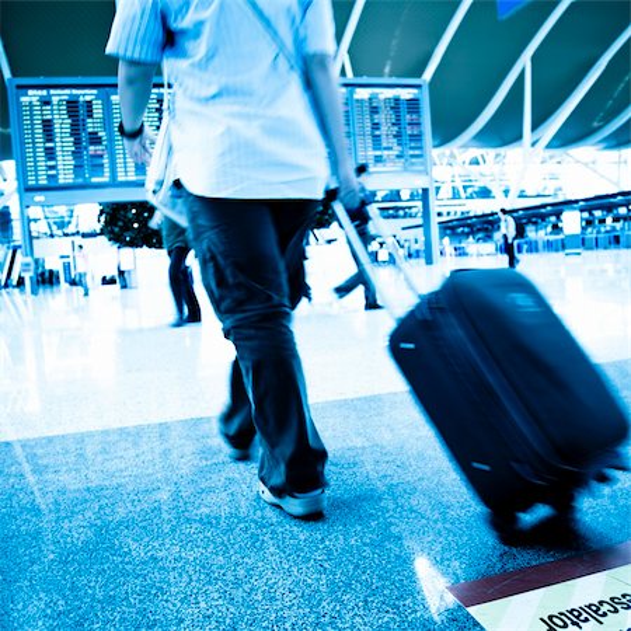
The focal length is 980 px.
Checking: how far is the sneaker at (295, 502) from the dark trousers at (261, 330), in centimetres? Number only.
46.4
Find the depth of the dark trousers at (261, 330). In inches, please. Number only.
102.8
